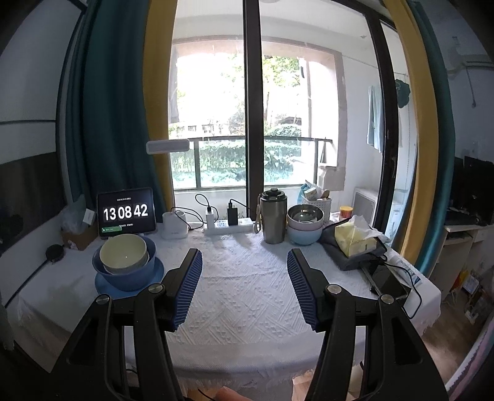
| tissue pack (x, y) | (354, 236) |
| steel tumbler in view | yes |
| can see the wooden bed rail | no |
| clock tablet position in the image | (125, 212) |
